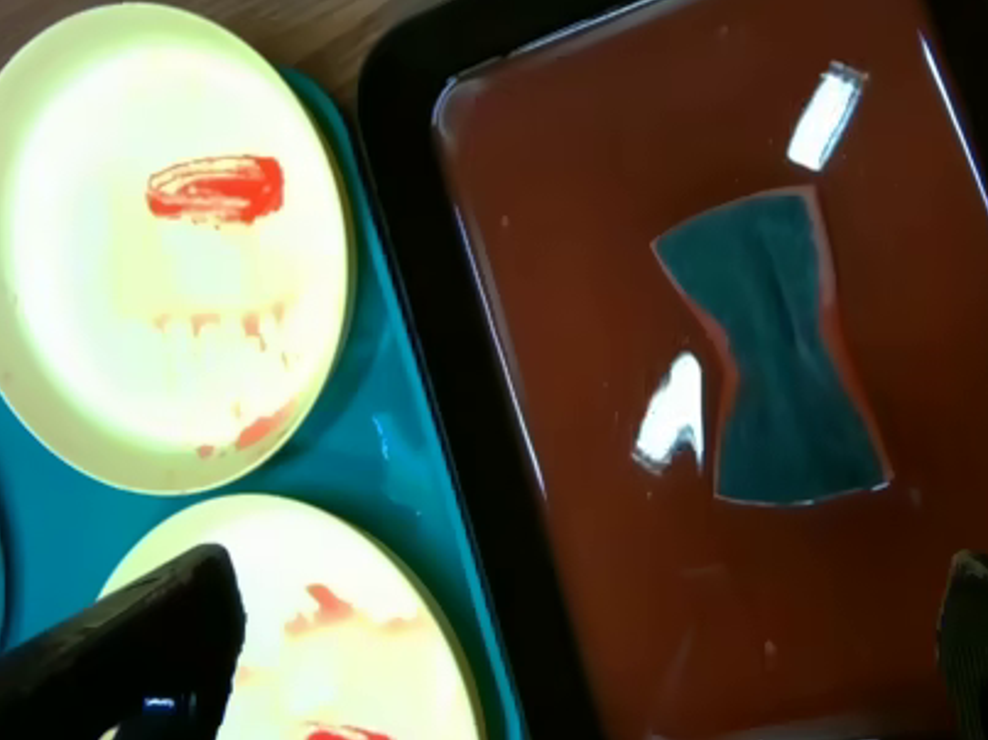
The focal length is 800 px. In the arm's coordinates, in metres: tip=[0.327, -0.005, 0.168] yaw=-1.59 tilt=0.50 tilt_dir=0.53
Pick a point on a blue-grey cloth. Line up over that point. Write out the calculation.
Blue-grey cloth: at (775, 354)
Where the gripper would land: (726, 413)
Offset right in the image ≈ 0.015 m
Offset up in the image ≈ 0.019 m
Image right, in the arm's axes = (cos(yaw), sin(yaw)) = (cos(-1.59), sin(-1.59)) = (-0.019, -1.000)
Image up, in the arm's axes = (-sin(yaw), cos(yaw)) = (1.000, -0.019)
Move = offset right · image right + offset up · image up = 0.015 · (-0.019, -1.000) + 0.019 · (1.000, -0.019) = (0.019, -0.015) m
Target = tip + move = (0.327, -0.005) + (0.019, -0.015) = (0.346, -0.020) m
Length of the move = √(0.019² + (-0.015)²) = 0.024 m
Lined up before the move (within 0.02 m)? 0.024 ≥ 0.02, so no
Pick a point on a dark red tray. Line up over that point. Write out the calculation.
Dark red tray: at (543, 182)
Where the gripper would land: (726, 413)
Offset right in the image ≈ -0.066 m
Offset up in the image ≈ 0.075 m
Image right, in the arm's axes = (cos(yaw), sin(yaw)) = (cos(-1.59), sin(-1.59)) = (-0.019, -1.000)
Image up, in the arm's axes = (-sin(yaw), cos(yaw)) = (1.000, -0.019)
Move = offset right · image right + offset up · image up = -0.066 · (-0.019, -1.000) + 0.075 · (1.000, -0.019) = (0.076, 0.065) m
Target = tip + move = (0.327, -0.005) + (0.076, 0.065) = (0.403, 0.060) m
Length of the move = √(0.076² + 0.065²) = 0.100 m
Lined up before the move (within 0.02 m)? 0.100 ≥ 0.02, so no
